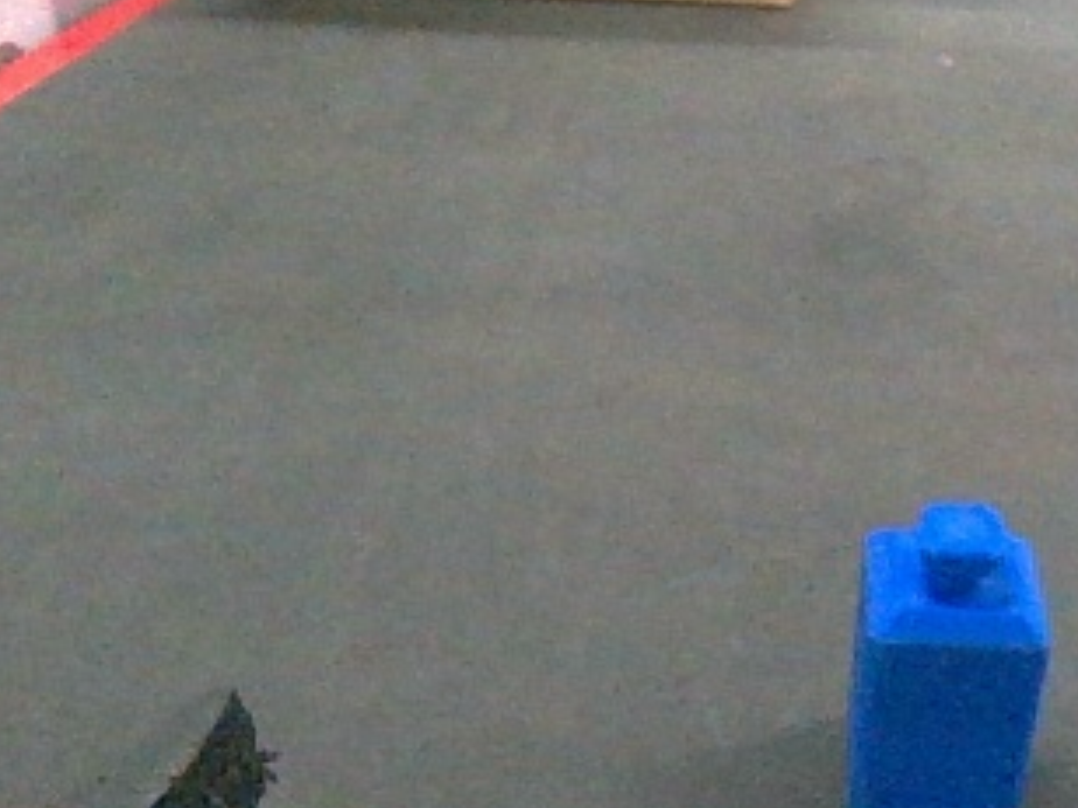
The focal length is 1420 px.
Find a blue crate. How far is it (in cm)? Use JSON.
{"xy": [953, 638], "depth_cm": 35.4}
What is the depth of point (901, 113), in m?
0.946
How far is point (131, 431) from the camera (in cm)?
56.1
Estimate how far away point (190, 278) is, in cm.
69.1
